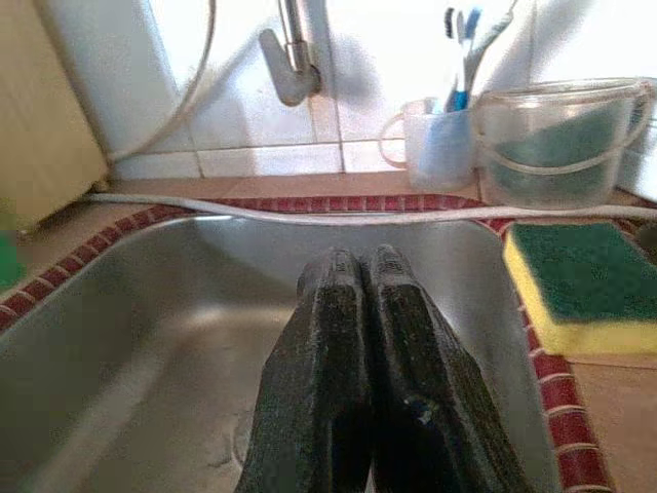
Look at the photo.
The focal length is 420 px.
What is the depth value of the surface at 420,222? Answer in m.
Estimated at 0.387 m.

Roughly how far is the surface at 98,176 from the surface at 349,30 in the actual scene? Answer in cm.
About 34.6 cm, straight-line.

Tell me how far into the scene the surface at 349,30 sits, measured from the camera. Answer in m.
That's 0.404 m.

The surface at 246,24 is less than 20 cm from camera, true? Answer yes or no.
no

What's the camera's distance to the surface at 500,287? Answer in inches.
Roughly 12.5 in.

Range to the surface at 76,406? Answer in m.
Somewhere near 0.383 m.

